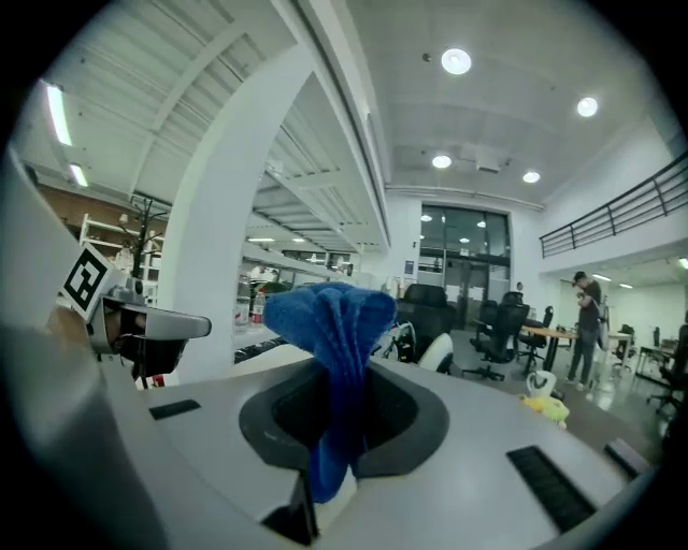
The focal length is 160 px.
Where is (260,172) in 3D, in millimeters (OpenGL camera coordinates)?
(-350, 413, -532)

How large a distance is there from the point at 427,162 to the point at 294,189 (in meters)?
5.868

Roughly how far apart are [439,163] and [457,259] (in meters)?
3.088

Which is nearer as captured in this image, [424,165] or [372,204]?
[372,204]

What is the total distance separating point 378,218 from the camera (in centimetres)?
310.3

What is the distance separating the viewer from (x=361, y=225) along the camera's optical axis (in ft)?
13.000

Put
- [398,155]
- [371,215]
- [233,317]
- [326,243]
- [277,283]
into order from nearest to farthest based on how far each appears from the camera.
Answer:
[233,317] → [277,283] → [326,243] → [371,215] → [398,155]

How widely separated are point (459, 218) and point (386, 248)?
3.009m

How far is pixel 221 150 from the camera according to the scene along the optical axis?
356mm

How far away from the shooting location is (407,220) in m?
5.348

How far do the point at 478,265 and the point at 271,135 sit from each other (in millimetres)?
6178

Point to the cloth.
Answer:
[333,322]

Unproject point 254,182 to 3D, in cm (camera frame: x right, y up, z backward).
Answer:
(-36.1, 35.9, -51.5)

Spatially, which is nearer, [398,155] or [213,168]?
[213,168]

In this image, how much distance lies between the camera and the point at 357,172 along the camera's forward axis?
174.4cm

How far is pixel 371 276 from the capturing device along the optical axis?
5.388 metres

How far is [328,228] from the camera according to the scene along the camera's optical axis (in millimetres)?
1510

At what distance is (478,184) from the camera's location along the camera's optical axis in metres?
4.214
